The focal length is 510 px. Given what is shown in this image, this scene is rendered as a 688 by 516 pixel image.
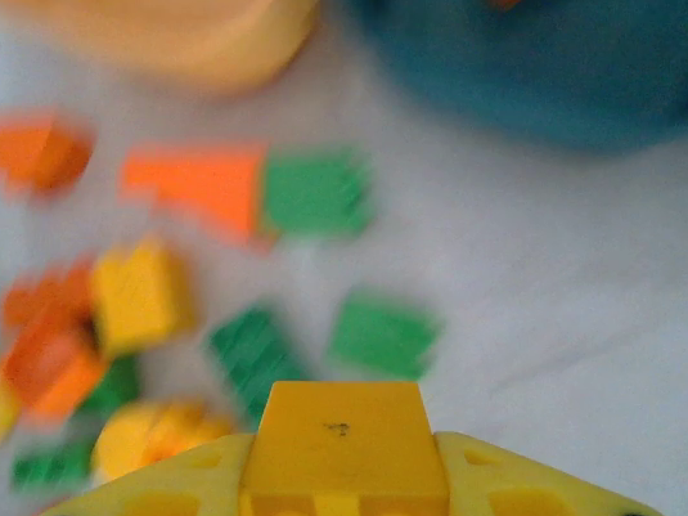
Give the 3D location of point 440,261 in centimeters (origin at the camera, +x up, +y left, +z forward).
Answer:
(-0.2, -4.3, 22.7)

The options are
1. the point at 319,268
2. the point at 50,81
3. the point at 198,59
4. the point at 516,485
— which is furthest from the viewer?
the point at 50,81

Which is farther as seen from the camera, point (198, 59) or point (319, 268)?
point (319, 268)

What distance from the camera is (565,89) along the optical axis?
0.23 metres

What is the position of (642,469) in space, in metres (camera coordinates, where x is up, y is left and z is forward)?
(-0.087, -0.123, 0.207)

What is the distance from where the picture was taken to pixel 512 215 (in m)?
0.23

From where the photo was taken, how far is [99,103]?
26.0cm

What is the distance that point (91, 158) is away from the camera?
0.26m

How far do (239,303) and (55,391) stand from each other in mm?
84

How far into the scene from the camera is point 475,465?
7.6cm

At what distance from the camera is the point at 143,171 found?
0.22m

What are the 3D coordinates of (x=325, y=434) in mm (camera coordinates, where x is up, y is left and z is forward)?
(-30, 3, 86)

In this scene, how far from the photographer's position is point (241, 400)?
214 millimetres

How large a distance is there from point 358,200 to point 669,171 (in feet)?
0.44

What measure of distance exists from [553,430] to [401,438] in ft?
0.52

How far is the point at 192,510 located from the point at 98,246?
214mm

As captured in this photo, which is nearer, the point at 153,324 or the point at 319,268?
the point at 153,324

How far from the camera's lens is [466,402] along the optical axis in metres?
0.22

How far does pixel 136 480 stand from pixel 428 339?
0.502 feet

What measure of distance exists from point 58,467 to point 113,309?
0.07 meters

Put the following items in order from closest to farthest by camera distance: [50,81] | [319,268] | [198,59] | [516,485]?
[516,485], [198,59], [319,268], [50,81]

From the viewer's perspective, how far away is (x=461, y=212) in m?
0.23

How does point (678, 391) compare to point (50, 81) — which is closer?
point (678, 391)
